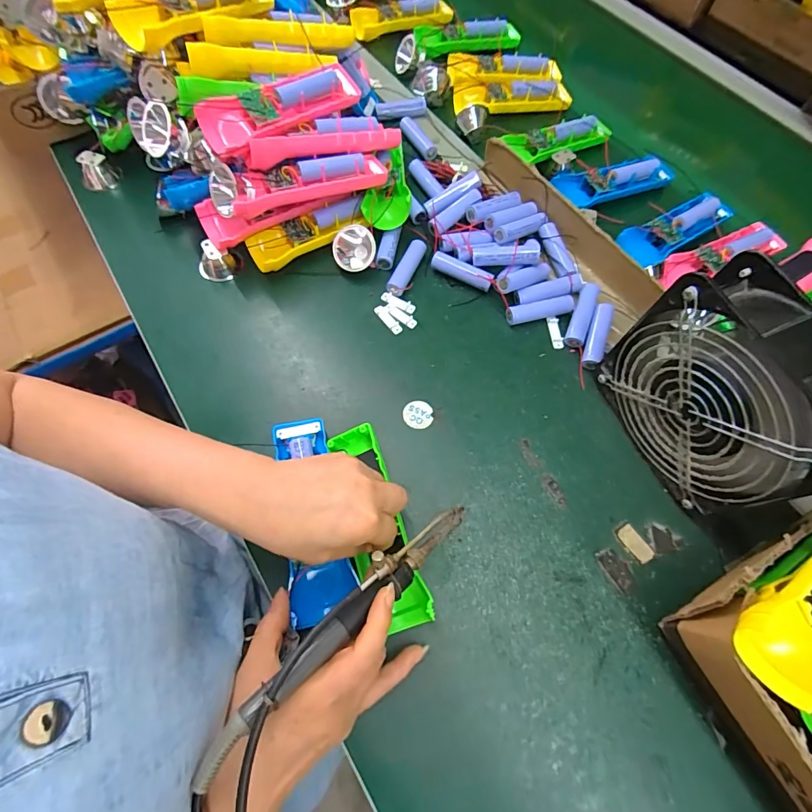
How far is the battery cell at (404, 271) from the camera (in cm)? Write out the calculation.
Opposite edges: (421, 239), (392, 294)
Actual size ≈ 6.4 cm
Size in the image = √((421 - 392)² + (294 - 239)²) = 62 px
Focal length ≈ 420 px
Distance from the camera = focal length × actual size / size in the image = 420 × 6.4 / 62 = 43.4 cm
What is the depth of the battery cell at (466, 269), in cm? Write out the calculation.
Opposite edges: (431, 258), (491, 285)
Actual size ≈ 6.8 cm
Size in the image = √((491 - 431)² + (285 - 258)²) = 66 px
Distance from the camera = focal length × actual size / size in the image = 420 × 6.8 / 66 = 43.3 cm
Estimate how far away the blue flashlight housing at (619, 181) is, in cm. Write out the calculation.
Opposite edges: (559, 192), (673, 172)
Actual size ≈ 13.4 cm
Size in the image = √((673 - 559)² + (192 - 172)²) = 116 px
Distance from the camera = focal length × actual size / size in the image = 420 × 13.4 / 116 = 48.5 cm
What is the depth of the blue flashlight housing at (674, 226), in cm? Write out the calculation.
Opposite edges: (626, 254), (728, 207)
Actual size ≈ 12.4 cm
Size in the image = √((728 - 626)² + (254 - 207)²) = 112 px
Distance from the camera = focal length × actual size / size in the image = 420 × 12.4 / 112 = 46.5 cm
